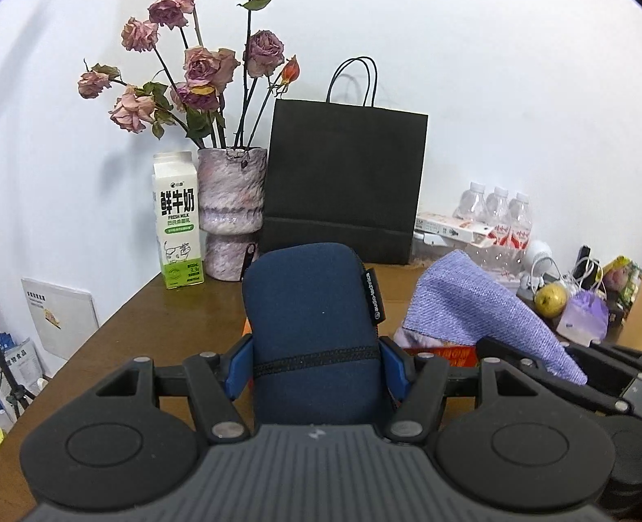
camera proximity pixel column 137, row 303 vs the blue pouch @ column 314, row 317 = blue pouch @ column 314, row 317
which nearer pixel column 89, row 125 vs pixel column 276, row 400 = pixel column 276, row 400
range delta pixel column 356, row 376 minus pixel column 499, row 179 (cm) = -44
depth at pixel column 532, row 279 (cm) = 58
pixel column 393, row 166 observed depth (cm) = 47
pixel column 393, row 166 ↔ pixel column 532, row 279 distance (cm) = 44
